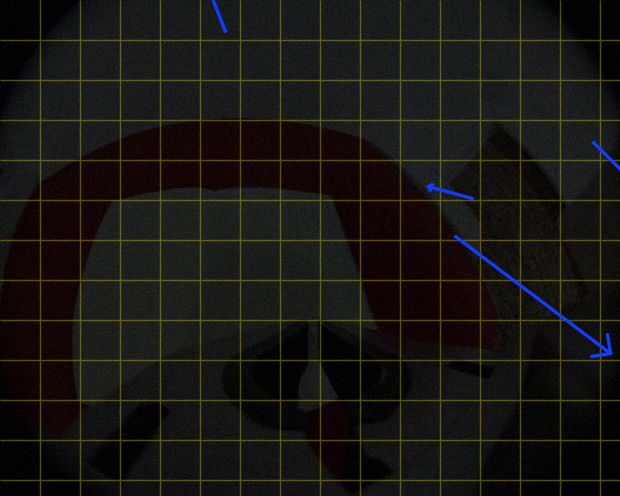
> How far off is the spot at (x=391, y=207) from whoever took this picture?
about 0.272 meters
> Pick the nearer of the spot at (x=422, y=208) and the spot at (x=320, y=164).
the spot at (x=320, y=164)
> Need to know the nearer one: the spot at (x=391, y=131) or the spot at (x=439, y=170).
the spot at (x=391, y=131)
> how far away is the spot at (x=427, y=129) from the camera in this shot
about 0.576 meters
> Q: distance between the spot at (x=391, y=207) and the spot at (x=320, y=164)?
about 0.168 meters
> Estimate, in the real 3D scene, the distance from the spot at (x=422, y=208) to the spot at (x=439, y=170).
about 1.080 meters
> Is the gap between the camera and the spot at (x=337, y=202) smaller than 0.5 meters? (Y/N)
Y
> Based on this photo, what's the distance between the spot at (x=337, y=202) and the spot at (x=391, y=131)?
about 0.664 meters
